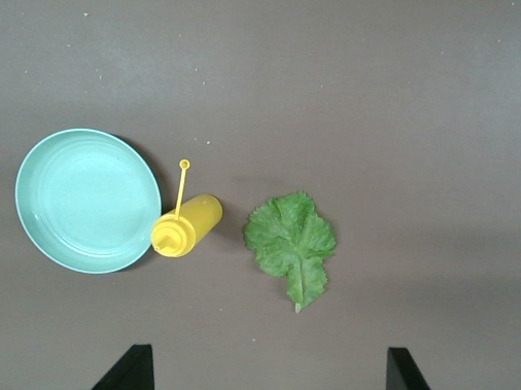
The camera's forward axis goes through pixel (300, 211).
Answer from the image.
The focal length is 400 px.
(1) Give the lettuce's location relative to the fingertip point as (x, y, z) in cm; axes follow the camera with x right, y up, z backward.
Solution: (0.1, 1.8, -38.7)
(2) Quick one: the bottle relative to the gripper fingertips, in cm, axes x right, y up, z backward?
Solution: (-10.6, 4.4, -24.8)
